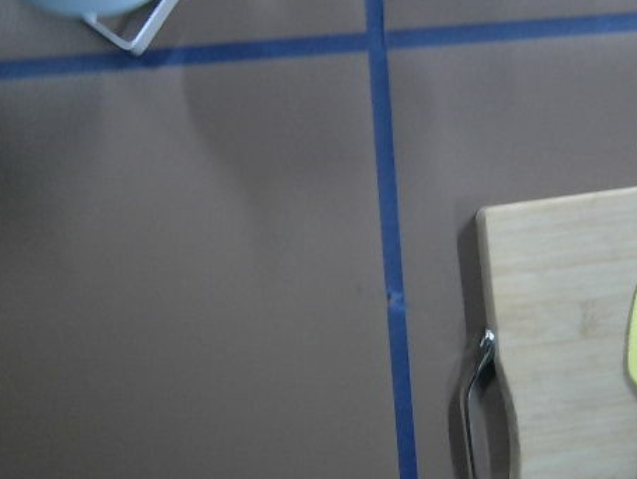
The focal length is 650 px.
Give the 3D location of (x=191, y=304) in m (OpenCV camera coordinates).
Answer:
(-0.067, 0.035, 0.350)

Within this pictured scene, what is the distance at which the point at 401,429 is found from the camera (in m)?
0.348

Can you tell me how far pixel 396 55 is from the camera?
0.347 meters

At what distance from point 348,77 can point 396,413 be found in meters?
0.181

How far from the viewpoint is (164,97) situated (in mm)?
350

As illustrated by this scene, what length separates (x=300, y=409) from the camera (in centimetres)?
34.9

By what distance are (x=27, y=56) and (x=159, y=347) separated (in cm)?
16.5

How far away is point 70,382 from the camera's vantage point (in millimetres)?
350

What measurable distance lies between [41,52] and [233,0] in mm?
103

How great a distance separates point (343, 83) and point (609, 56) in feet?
0.465

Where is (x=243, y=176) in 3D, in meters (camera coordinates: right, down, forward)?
(-0.039, -0.033, 0.349)

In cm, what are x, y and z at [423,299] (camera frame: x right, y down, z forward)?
(5.6, 3.2, 34.7)

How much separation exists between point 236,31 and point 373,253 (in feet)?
0.445

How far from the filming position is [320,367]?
1.143 ft

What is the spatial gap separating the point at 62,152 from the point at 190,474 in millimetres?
183

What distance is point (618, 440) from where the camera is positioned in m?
0.333

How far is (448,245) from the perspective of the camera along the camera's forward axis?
0.347m

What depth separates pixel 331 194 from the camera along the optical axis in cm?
34.8
